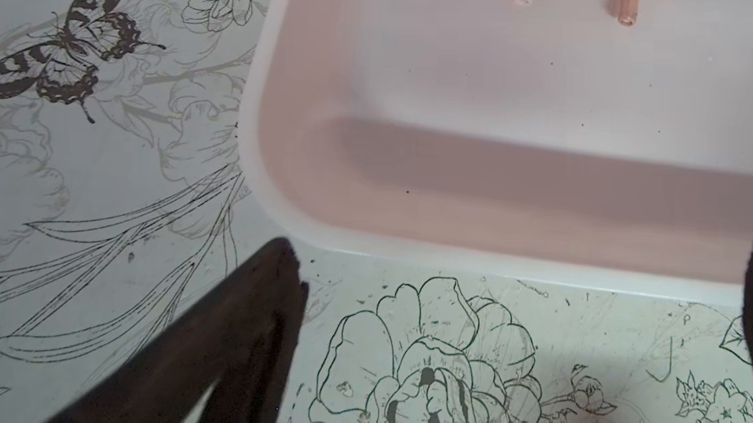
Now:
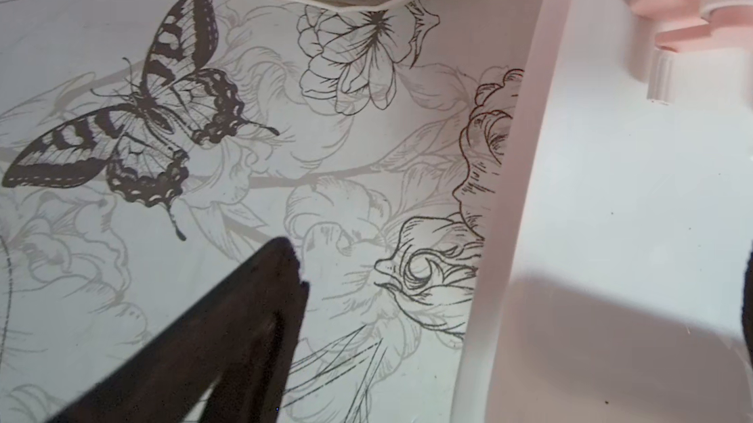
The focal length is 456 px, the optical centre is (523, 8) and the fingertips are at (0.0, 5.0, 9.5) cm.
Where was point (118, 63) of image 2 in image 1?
[48, 15]
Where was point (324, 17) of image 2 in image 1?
out of view
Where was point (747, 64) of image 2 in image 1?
out of view
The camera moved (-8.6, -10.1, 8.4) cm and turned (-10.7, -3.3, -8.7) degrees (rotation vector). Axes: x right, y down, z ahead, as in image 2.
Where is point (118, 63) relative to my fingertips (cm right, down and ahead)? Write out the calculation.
In image 1: (48, 15)
Lens distortion: small
With the camera's turn undone = (48, 15) rotated by (10.7, 3.3, 8.7) degrees = (98, -137)
Disparity in y = -137 - 63 = -200 px
Pixels from centre = -137 - 8 = -145 px
Depth = (focal length * move down - pixels from centre * move ahead) / disparity = (456 * (-10.1) - (-145) * 8.4) / (-200) = (-4605.6 - (-1218)) / (-200) = -3387.6 / (-200) = 16.9 cm
Right of the camera = (x - centre x) * depth / focal length = (118 - 523) * 16.9 / 456 = -15.0 cm
Down from the camera = (y - centre y) * depth / focal length = (63 - 8) * 16.9 / 456 = 2.0 cm
From the fingertips = (right, down, depth) - fingertips = (-15.0, 2.0, 16.9) - (0.0, 5.0, 9.5) = (-15.0, -3.0, 7.4) cm
If I closed now, would that point be between the fingertips? no
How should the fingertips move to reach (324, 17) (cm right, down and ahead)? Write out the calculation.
In image 1: out of view, so can't triangulate
Estimated depth: about 18.7 cm
Right of the camera = (x - centre x) * depth / focal length = (324 - 523) * 18.7 / 456 = -8.2 cm
Down from the camera = (y - centre y) * depth / focal length = (17 - 8) * 18.7 / 456 = 0.4 cm
From the fingertips = (right, down, depth) - fingertips = (-8.2, 0.4, 18.7) - (0.0, 5.0, 9.5) = (-8.2, -4.6, 9.2) cm
If I closed now, would that point be between the fingertips? no
